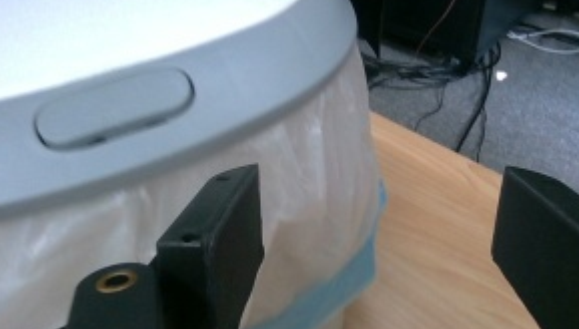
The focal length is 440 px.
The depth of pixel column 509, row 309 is twelve inches.
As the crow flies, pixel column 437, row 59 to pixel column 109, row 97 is sixty-four inches.
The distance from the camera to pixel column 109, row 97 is five inches.
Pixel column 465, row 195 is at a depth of sixteen inches.
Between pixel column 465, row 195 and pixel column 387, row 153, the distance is four inches.
